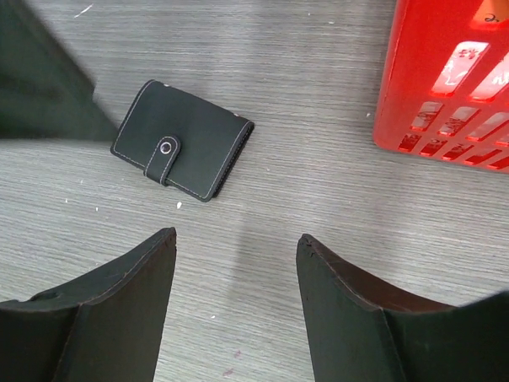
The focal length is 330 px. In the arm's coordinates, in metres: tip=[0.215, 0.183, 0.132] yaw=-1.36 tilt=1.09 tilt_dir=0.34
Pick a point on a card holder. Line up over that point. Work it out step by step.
Card holder: pixel (185, 142)
Going straight down, the gripper lands at: (273, 252)
Offset right in the picture ~ -0.068 m
Offset up in the picture ~ 0.089 m
Picture right, in the arm's axes = (cos(yaw), sin(yaw)) = (cos(-1.36), sin(-1.36)) = (0.209, -0.978)
Picture up, in the arm's axes = (-sin(yaw), cos(yaw)) = (0.978, 0.209)
Move = offset right * picture right + offset up * picture up = -0.068 * (0.209, -0.978) + 0.089 * (0.978, 0.209) = (0.073, 0.085) m
Target = tip + move = (0.215, 0.183) + (0.073, 0.085) = (0.288, 0.268) m
Length of the move = sqrt(0.073**2 + 0.085**2) = 0.112 m
Lined up before moving (within 0.02 m)? 0.112 >= 0.02, so no
